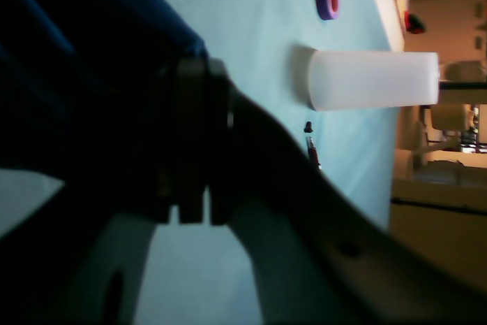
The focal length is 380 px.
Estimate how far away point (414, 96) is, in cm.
42.8
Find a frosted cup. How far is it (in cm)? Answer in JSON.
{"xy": [358, 80], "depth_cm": 44.5}
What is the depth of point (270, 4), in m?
0.384
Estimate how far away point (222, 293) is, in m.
0.331
